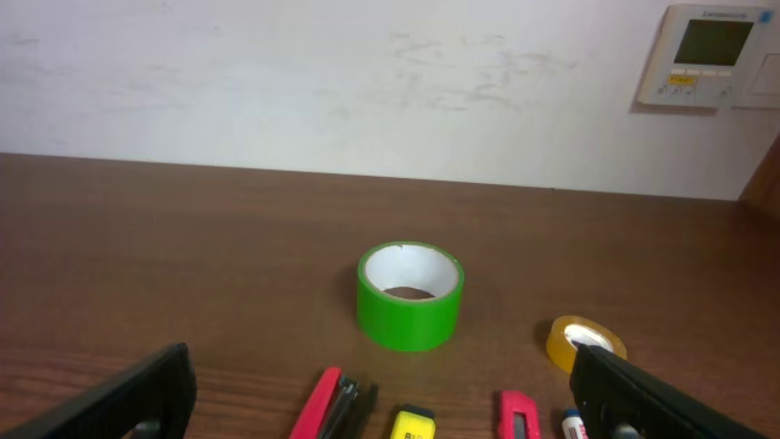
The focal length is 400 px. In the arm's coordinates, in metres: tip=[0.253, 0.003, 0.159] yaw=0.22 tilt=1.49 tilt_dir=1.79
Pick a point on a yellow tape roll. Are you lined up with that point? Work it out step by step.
Yellow tape roll: pixel (575, 328)
Spot straight below the gripper: below the picture
Gap right in the picture ≈ 0.163 m
Gap up in the picture ≈ 0.178 m
Picture right, in the arm's axes = (cos(yaw), sin(yaw)) = (cos(0.22), sin(0.22)) = (0.976, 0.218)
Picture up, in the arm's axes = (-sin(yaw), cos(yaw)) = (-0.218, 0.976)
Move = gap right × picture right + gap up × picture up = 0.163 × (0.976, 0.218) + 0.178 × (-0.218, 0.976) = (0.120, 0.209) m
Goal = tip + move = (0.253, 0.003) + (0.120, 0.209) = (0.373, 0.212) m
Distance to move = √(0.120² + 0.209²) = 0.241 m
Lined up (within 0.02 m)? 0.241 ≥ 0.02, so no
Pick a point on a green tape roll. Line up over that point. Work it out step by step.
Green tape roll: pixel (407, 323)
Spot straight below the gripper: below the picture
Gap right in the picture ≈ 0.021 m
Gap up in the picture ≈ 0.160 m
Picture right, in the arm's axes = (cos(yaw), sin(yaw)) = (cos(0.22), sin(0.22)) = (0.976, 0.218)
Picture up, in the arm's axes = (-sin(yaw), cos(yaw)) = (-0.218, 0.976)
Move = gap right × picture right + gap up × picture up = 0.021 × (0.976, 0.218) + 0.160 × (-0.218, 0.976) = (-0.014, 0.161) m
Goal = tip + move = (0.253, 0.003) + (-0.014, 0.161) = (0.239, 0.164) m
Distance to move = √((-0.014)² + 0.161²) = 0.162 m
Already lined up (within 0.02 m)? 0.162 ≥ 0.02, so no
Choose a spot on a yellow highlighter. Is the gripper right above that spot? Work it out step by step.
Yellow highlighter: pixel (410, 414)
Spot straight below the gripper: below the picture
Gap right in the picture ≈ 0.022 m
Gap up in the picture ≈ 0.098 m
Picture right, in the arm's axes = (cos(yaw), sin(yaw)) = (cos(0.22), sin(0.22)) = (0.976, 0.218)
Picture up, in the arm's axes = (-sin(yaw), cos(yaw)) = (-0.218, 0.976)
Move = gap right × picture right + gap up × picture up = 0.022 × (0.976, 0.218) + 0.098 × (-0.218, 0.976) = (0.000, 0.100) m
Goal = tip + move = (0.253, 0.003) + (0.000, 0.100) = (0.253, 0.103) m
Distance to move = √(0.000² + 0.100²) = 0.100 m
Lined up (within 0.02 m)? 0.100 ≥ 0.02, so no
